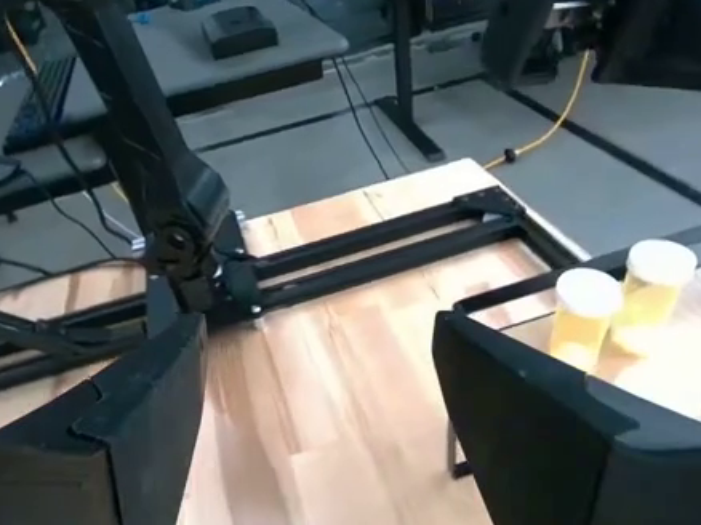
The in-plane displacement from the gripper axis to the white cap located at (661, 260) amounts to 17.4 cm to the right and 4.0 cm down.
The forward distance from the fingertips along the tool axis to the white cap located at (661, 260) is 13.6 cm.
